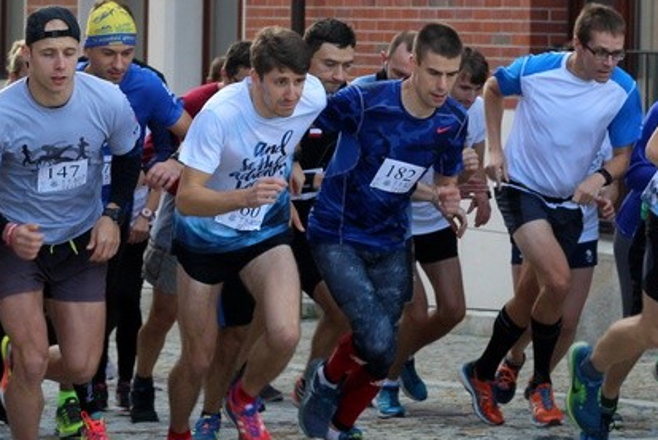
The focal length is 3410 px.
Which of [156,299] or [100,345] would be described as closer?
[100,345]

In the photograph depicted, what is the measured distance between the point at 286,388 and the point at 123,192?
4.99 metres

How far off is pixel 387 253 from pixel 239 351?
2.55 feet

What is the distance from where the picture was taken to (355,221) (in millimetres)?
13421

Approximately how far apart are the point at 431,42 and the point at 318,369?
4.88 feet

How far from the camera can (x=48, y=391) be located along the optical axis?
17.2m

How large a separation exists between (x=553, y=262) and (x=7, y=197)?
10.8 feet

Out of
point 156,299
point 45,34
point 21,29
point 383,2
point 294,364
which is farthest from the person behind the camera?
point 21,29

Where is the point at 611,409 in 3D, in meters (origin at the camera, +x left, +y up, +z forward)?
(-1.13, -0.76, 13.72)

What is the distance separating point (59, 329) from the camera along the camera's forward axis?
12.5 meters

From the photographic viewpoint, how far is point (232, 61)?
15458 mm

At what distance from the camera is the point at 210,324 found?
13.0m

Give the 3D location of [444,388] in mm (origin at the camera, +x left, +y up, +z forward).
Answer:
(-590, -863, 17500)

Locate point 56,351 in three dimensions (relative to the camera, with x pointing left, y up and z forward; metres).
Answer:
(1.05, -0.51, 13.18)

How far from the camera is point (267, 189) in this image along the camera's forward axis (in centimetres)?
1208

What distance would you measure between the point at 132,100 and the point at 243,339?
4.03 feet

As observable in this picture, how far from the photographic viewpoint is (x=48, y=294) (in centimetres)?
1245

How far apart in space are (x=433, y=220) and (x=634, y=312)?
1.09 m

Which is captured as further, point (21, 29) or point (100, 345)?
point (21, 29)

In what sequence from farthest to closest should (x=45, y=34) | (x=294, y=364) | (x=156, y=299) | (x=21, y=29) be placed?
1. (x=21, y=29)
2. (x=294, y=364)
3. (x=156, y=299)
4. (x=45, y=34)

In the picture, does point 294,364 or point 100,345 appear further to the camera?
point 294,364

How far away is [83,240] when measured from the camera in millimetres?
12376

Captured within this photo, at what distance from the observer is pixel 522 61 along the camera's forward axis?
1520cm
